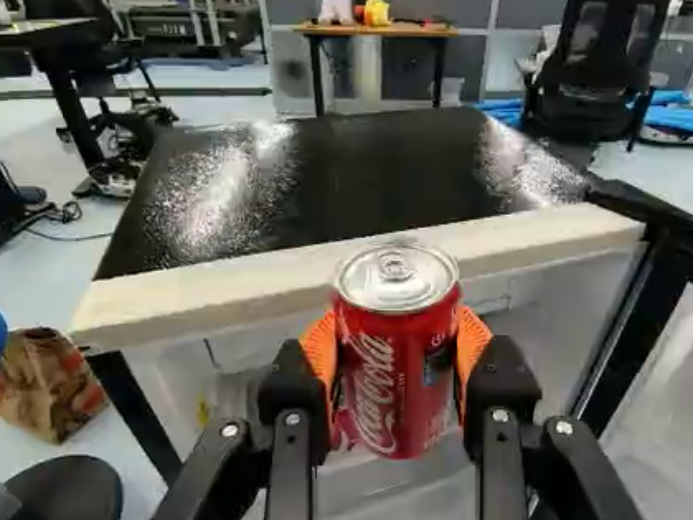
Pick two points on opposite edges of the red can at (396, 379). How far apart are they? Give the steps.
Real size ≈ 10.7 cm
Opposite edges: (396, 240), (396, 458)
Size in pixels = 458 - 240 = 218 px
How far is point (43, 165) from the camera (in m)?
2.40
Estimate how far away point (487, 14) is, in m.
2.85
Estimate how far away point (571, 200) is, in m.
0.38
